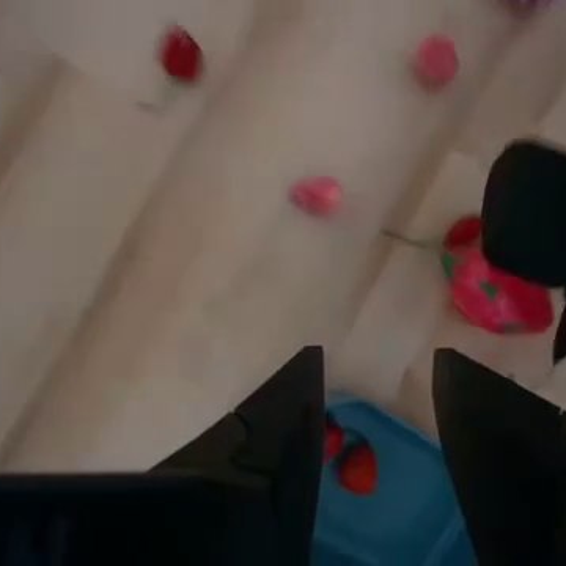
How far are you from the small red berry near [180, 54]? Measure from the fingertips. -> 9.3in
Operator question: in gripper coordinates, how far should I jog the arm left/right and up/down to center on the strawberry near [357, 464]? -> 0.2in right / 5.8in down
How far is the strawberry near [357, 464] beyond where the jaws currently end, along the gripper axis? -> 6.0in
